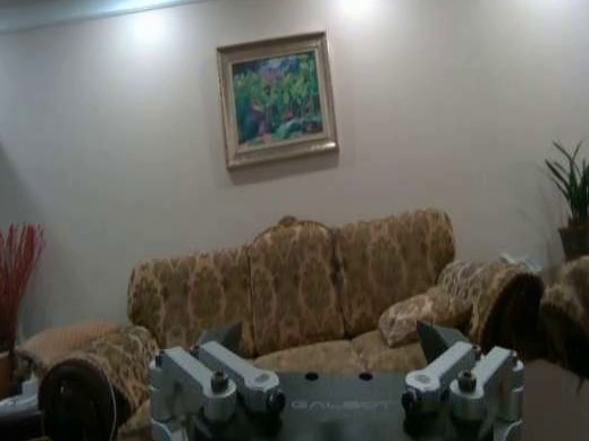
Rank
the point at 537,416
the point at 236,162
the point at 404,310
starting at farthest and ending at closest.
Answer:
the point at 236,162 > the point at 404,310 > the point at 537,416

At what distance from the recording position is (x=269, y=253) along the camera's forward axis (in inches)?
91.54

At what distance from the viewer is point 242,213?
2612 mm

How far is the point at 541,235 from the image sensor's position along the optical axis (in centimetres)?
259.7

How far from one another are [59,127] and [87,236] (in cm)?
61.6

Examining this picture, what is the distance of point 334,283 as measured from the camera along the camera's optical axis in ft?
7.449

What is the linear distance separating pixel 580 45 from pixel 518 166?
2.835 feet

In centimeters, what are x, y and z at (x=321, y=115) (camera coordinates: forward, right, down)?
(264.8, 19.7, -57.2)

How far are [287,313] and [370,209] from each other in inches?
33.27

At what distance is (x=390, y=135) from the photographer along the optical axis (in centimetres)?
263.8

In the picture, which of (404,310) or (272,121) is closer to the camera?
(404,310)

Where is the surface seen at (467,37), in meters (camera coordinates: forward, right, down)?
(2.664, 1.285, -1.022)

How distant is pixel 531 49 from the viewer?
2.656 m

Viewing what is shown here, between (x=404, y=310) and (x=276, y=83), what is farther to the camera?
(x=276, y=83)

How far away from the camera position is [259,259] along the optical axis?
91.60 inches

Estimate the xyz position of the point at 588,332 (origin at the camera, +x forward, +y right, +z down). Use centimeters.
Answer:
(141.1, 116.9, 33.6)

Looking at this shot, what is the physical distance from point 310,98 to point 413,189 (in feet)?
2.935

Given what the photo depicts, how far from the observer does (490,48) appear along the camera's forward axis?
8.724 ft

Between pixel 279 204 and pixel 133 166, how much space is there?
1044 mm

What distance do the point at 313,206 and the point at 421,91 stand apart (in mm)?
1020

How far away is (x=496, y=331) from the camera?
64.41 inches

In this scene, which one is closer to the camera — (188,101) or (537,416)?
(537,416)

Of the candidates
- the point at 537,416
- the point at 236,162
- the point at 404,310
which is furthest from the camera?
the point at 236,162
